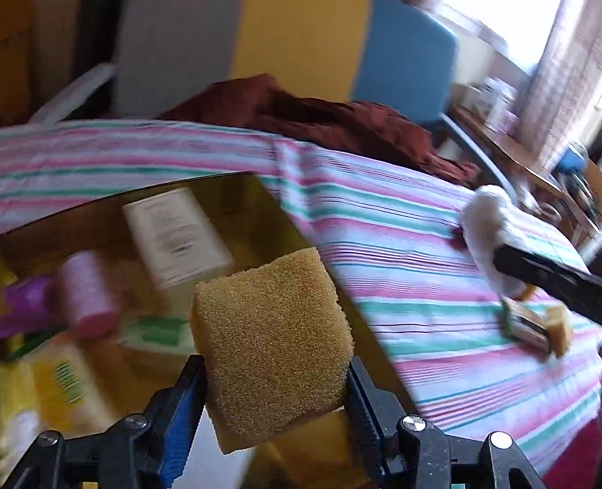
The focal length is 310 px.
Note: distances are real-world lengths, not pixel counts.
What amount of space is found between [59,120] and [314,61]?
71.5cm

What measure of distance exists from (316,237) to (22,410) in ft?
1.046

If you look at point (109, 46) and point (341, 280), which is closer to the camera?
point (341, 280)

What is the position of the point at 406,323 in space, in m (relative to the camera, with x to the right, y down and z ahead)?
(0.104, 0.074, 0.282)

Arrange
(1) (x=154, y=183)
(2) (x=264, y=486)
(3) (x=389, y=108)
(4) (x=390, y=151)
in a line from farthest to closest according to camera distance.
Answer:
(3) (x=389, y=108) > (4) (x=390, y=151) > (1) (x=154, y=183) > (2) (x=264, y=486)

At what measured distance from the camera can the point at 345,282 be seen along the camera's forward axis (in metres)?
0.298

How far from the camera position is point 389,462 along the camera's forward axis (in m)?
0.063

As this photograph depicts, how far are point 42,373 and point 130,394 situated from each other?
6.8 centimetres

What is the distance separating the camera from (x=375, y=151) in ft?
1.910

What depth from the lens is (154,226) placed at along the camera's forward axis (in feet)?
0.727

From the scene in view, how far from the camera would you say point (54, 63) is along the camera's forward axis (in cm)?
80.6

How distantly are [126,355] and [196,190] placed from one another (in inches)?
6.29

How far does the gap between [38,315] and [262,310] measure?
196mm

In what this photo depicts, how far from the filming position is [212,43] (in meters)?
0.750

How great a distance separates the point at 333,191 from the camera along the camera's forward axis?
39.9 centimetres

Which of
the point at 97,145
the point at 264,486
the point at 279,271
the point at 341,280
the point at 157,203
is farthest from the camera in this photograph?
the point at 97,145

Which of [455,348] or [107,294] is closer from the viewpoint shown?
[107,294]

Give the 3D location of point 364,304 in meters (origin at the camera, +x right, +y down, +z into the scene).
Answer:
(0.060, 0.056, 0.284)

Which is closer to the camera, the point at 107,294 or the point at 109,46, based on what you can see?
the point at 107,294

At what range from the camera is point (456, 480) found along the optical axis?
5.8 cm

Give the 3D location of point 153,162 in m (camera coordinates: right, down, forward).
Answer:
(-0.187, -0.111, 0.359)

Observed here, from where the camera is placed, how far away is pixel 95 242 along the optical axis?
24.6 cm

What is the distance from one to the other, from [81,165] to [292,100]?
41.6cm
